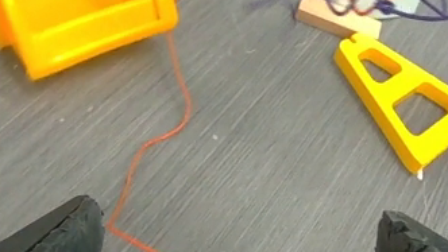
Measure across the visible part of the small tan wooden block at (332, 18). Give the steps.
True span: about 7.5 cm
Endpoints: (298, 5), (377, 35)
Span in the image = sqrt((377 - 298)^2 + (35 - 5)^2) = 85 px
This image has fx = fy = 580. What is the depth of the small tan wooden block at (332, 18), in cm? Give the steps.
Depth = focal length * true span / span in the image = 580 * 7.5 / 85 = 51.2 cm
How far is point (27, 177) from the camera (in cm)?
37.5
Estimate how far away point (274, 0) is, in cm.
53.0
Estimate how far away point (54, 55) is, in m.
0.391
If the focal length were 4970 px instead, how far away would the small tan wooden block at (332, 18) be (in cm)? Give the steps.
Depth = focal length * true span / span in the image = 4970 * 7.5 / 85 = 438.5 cm
